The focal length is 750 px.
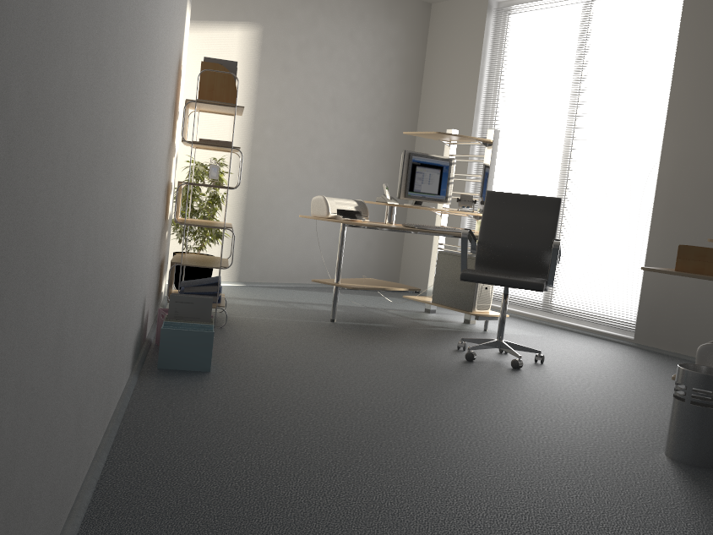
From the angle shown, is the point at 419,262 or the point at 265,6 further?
the point at 419,262

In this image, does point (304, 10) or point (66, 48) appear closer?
point (66, 48)

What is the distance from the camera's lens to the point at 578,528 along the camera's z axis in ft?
7.24

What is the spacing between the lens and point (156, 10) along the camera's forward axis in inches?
113

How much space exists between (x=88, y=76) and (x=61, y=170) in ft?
0.94

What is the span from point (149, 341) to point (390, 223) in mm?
2293

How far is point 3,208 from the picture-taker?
1018 mm

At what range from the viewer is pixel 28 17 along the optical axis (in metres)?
1.05

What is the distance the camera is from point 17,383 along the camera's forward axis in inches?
46.9

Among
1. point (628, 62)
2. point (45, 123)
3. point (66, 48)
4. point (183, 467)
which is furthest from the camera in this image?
point (628, 62)

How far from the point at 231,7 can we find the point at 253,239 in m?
2.03

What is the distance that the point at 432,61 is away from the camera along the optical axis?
7.74m

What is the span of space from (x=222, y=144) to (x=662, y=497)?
11.0ft

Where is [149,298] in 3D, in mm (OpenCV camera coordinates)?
(-1104, 167, 3992)

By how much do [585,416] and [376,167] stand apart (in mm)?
4531

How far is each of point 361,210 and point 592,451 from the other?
9.85ft

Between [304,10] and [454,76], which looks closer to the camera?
[304,10]

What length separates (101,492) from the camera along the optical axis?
6.82ft

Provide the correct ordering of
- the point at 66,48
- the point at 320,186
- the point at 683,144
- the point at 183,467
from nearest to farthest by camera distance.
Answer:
the point at 66,48 < the point at 183,467 < the point at 683,144 < the point at 320,186

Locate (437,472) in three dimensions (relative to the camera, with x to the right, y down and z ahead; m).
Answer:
(0.27, 0.69, 2.54)

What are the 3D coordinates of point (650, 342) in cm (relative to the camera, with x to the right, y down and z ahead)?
(224, 57, 574)

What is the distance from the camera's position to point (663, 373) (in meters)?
4.83

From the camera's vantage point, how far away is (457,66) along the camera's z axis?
745 centimetres
